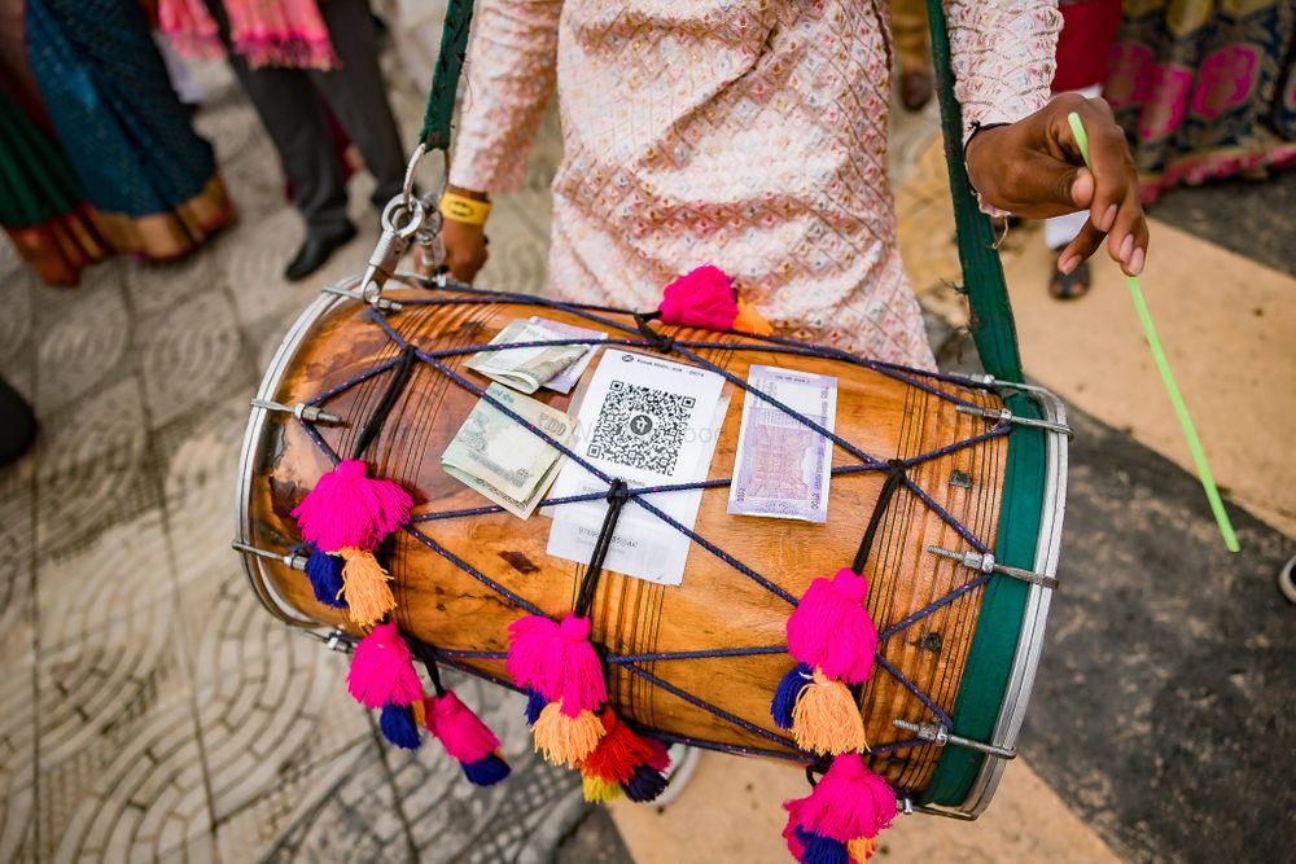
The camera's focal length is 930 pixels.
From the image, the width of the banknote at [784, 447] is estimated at 6.6 cm.
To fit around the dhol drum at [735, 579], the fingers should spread 28.7 cm.
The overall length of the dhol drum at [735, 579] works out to 58.7 cm.
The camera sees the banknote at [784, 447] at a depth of 66.0 cm.
